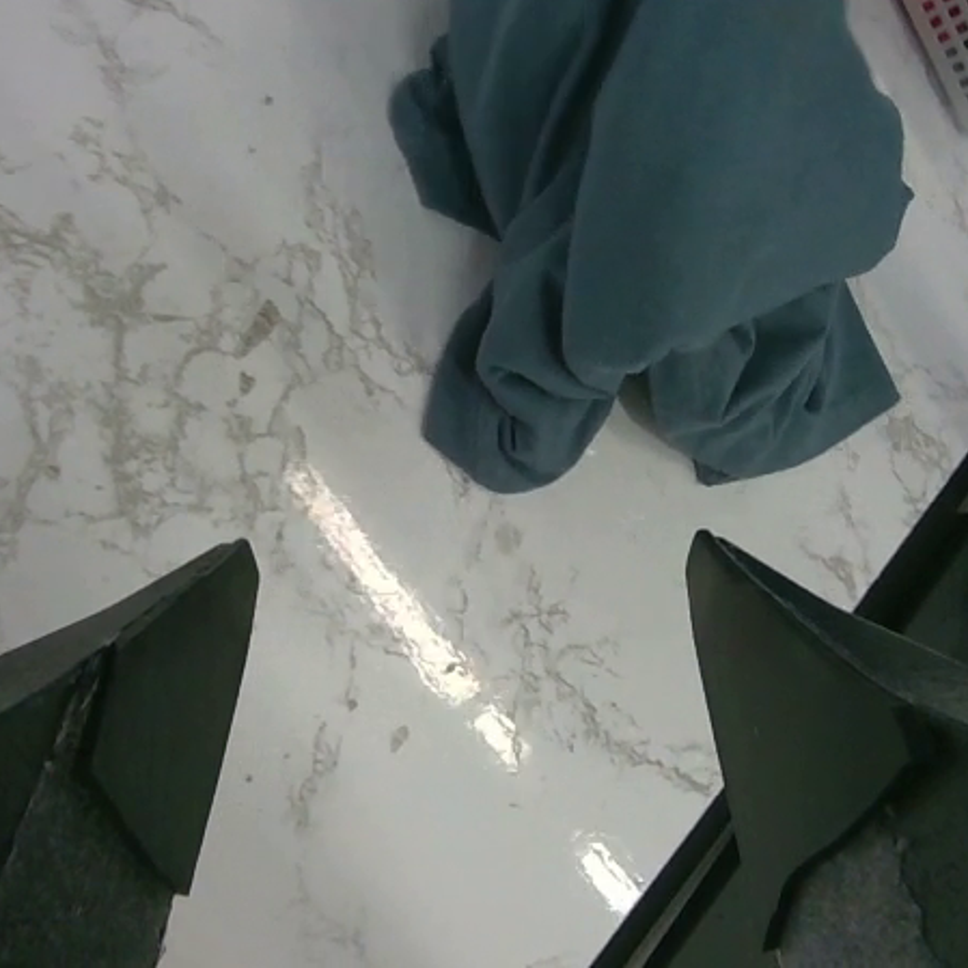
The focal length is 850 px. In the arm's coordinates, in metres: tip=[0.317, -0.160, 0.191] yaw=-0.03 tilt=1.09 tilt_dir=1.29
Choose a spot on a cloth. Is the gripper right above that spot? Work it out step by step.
Cloth: at (652, 111)
Going straight down, the gripper lands at: (258, 570)
Error right in the picture ≈ 0.095 m
Error up in the picture ≈ 0.144 m
Picture right, in the arm's axes = (cos(yaw), sin(yaw)) = (cos(-0.03), sin(-0.03)) = (1.000, -0.030)
Picture up, in the arm's axes = (-sin(yaw), cos(yaw)) = (0.030, 1.000)
Move = error right · picture right + error up · picture up = 0.095 · (1.000, -0.030) + 0.144 · (0.030, 1.000) = (0.099, 0.141) m
Target = tip + move = (0.317, -0.160) + (0.099, 0.141) = (0.416, -0.019) m
Length of the move = √(0.099² + 0.141²) = 0.172 m
Lined up (within 0.02 m)? 0.172 ≥ 0.02, so no
